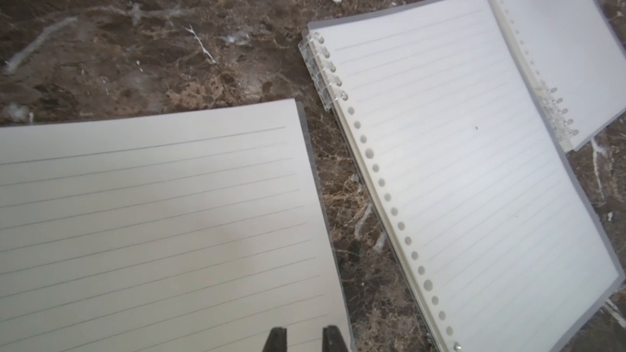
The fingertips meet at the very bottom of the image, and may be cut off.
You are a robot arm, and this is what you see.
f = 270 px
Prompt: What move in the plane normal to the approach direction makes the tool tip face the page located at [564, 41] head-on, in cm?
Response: 25.3 to the right, 9.4 up

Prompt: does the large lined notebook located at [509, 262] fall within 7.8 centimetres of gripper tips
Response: no

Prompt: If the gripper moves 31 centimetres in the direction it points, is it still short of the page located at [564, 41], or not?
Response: no

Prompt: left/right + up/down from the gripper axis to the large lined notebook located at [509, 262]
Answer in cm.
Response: 14.9 to the right, 4.0 down

